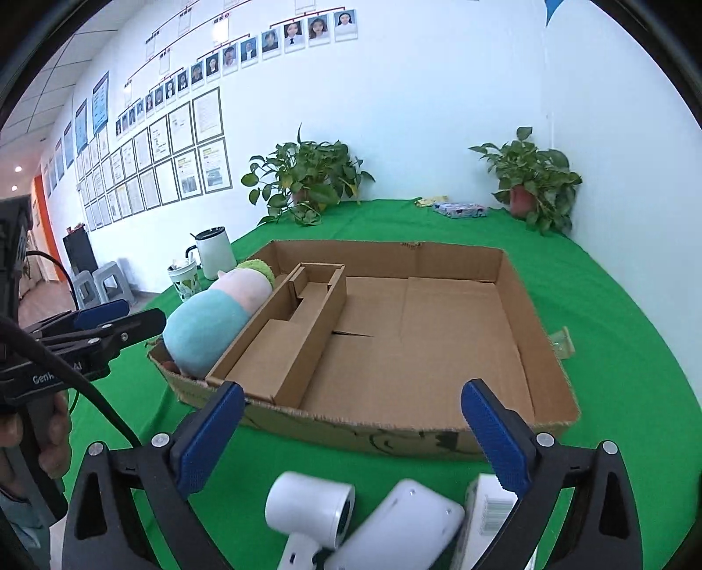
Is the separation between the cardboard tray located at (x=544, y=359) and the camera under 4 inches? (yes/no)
No
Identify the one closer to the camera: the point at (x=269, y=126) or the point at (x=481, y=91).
The point at (x=481, y=91)
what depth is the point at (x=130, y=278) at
Around 79.6 inches
